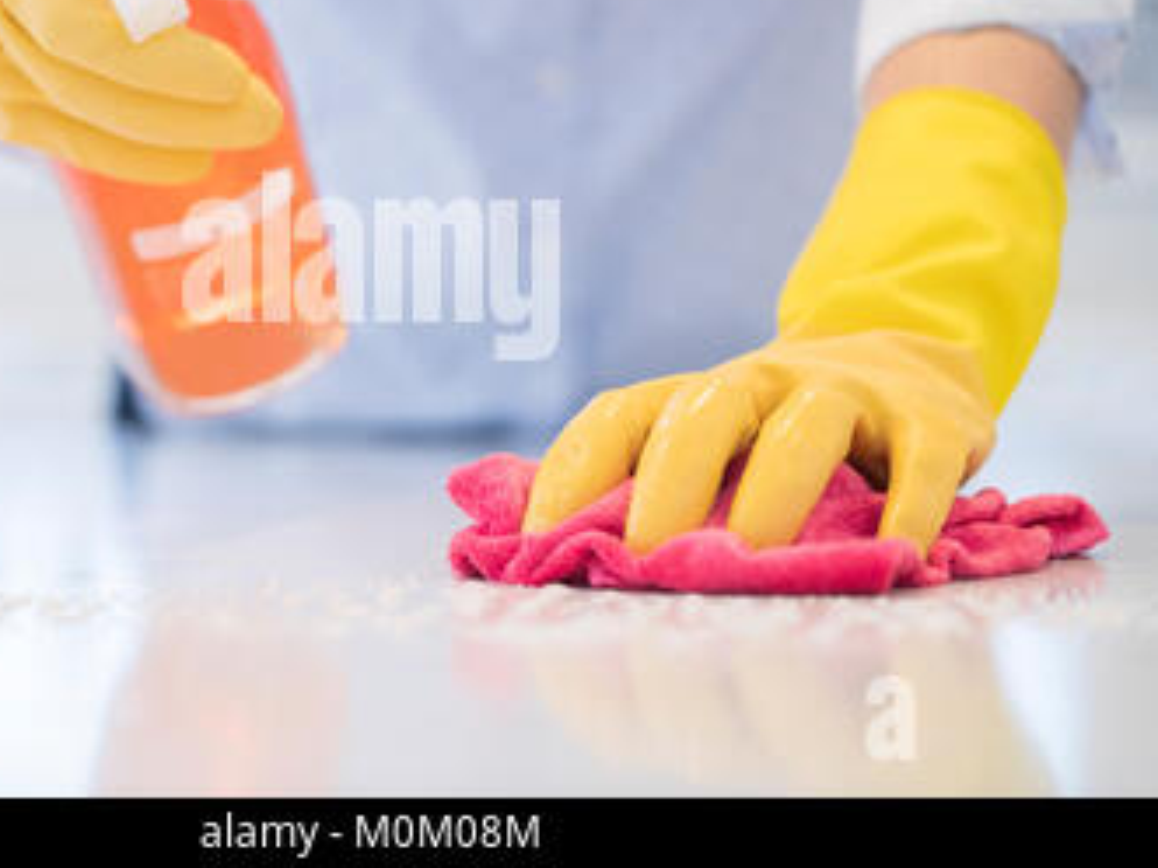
Input: What does the yellow rubber glove at x=855, y=341 measure across? Use centimetres.
Output: ~10.7 cm
Input: Depth reading at the yellow rubber glove at x=855, y=341? Use centimetres.
Output: ~107.4 cm
Input: Find the distance between the pink cleaning cloth at x=743, y=568 and the camera. Use centimetres.
Output: ~94.4 cm
